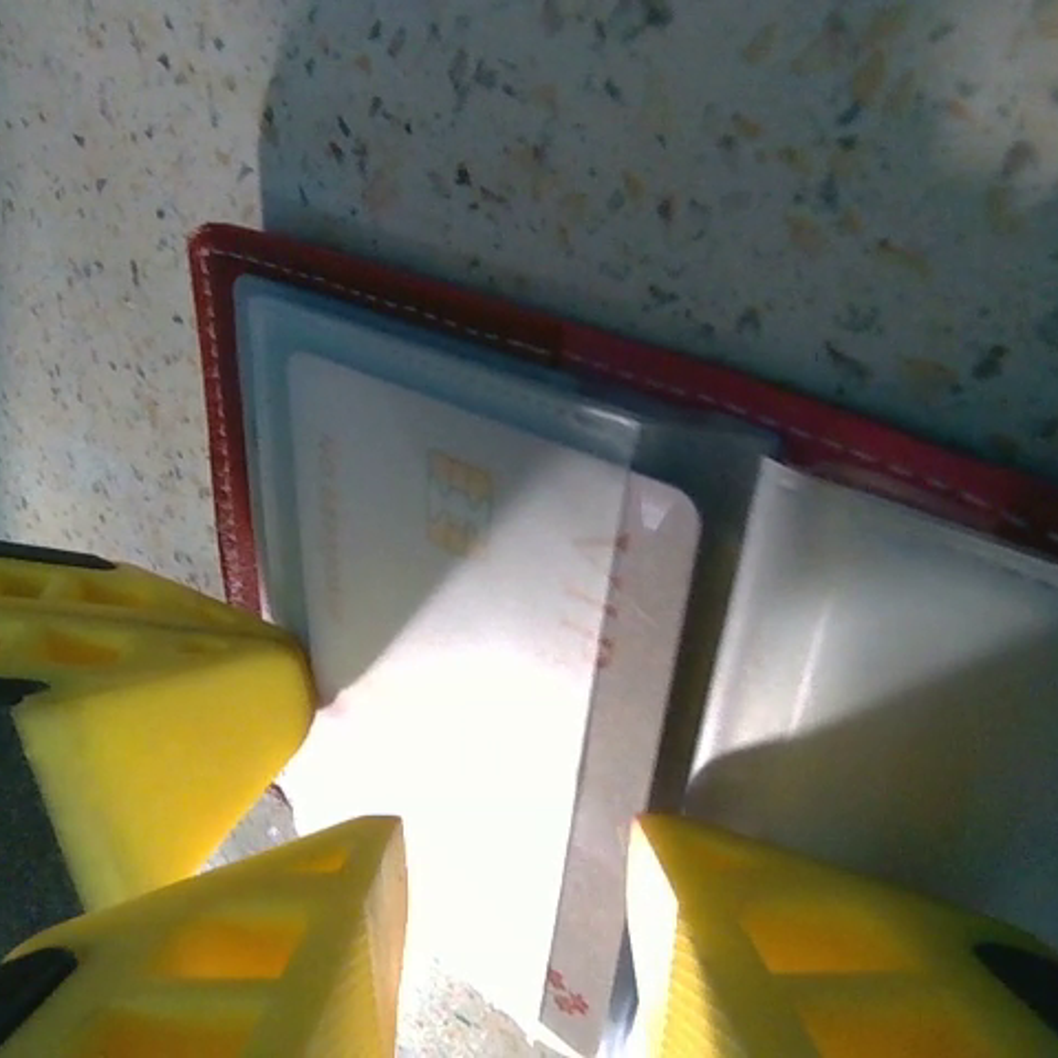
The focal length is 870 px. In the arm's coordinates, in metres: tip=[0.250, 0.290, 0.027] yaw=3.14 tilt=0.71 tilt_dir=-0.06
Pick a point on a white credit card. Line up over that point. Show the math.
White credit card: at (459, 534)
Spot straight below the gripper: (565, 815)
Gap right in the picture ≈ -0.014 m
Gap up in the picture ≈ 0.032 m
Picture right, in the arm's axes = (cos(yaw), sin(yaw)) = (cos(3.14), sin(3.14)) = (-1.000, 0.002)
Picture up, in the arm's axes = (-sin(yaw), cos(yaw)) = (-0.002, -1.000)
Move = gap right * picture right + gap up * picture up = -0.014 * (-1.000, 0.002) + 0.032 * (-0.002, -1.000) = (0.014, -0.032) m
Target = tip + move = (0.250, 0.290) + (0.014, -0.032) = (0.264, 0.258) m
Distance to move = sqrt(0.014^2 + (-0.032)^2) = 0.035 m
Lined up already (within 0.02 m)? 0.035 >= 0.02, so no
